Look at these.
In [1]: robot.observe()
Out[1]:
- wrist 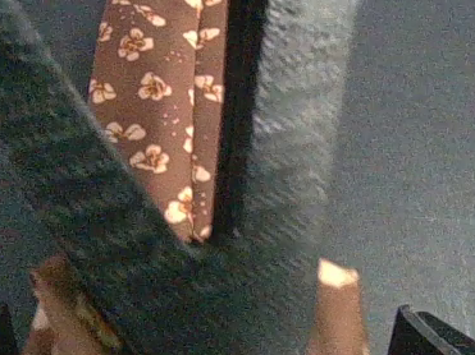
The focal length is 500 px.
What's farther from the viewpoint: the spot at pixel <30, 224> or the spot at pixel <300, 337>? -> The spot at pixel <30, 224> is deeper.
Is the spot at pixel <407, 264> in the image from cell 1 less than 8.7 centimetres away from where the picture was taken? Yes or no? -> No.
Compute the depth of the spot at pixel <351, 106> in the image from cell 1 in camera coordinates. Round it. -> 15 centimetres from the camera.
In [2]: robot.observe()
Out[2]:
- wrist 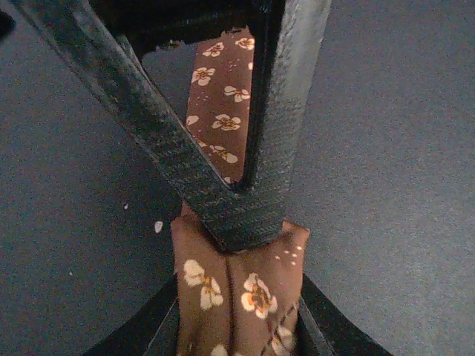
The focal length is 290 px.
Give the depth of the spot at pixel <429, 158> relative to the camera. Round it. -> The spot at pixel <429, 158> sits about 11 centimetres away.
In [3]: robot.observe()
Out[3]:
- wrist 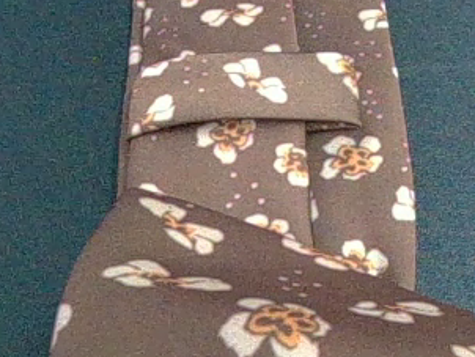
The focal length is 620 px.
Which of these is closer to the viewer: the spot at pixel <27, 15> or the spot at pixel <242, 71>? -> The spot at pixel <242, 71> is nearer.
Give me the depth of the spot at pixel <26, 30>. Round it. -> It's about 15 centimetres away.
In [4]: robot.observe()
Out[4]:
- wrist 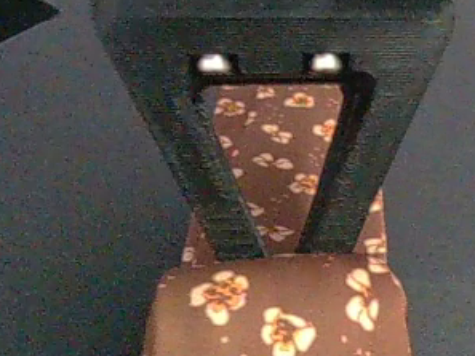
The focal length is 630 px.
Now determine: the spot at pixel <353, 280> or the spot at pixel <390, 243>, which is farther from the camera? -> The spot at pixel <390, 243> is farther.
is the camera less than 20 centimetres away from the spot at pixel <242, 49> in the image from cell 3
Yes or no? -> Yes.
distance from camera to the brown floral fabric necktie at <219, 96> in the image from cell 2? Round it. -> 11 centimetres, roughly.
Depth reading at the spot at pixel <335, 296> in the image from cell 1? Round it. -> 6 centimetres or so.
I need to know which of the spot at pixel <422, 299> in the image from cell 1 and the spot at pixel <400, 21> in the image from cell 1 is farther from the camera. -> That would be the spot at pixel <400, 21> in the image from cell 1.
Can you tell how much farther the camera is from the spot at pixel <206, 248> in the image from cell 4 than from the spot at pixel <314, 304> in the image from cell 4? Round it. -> 5 centimetres behind.
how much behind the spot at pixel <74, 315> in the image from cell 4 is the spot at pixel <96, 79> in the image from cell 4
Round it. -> Something like 9 centimetres.
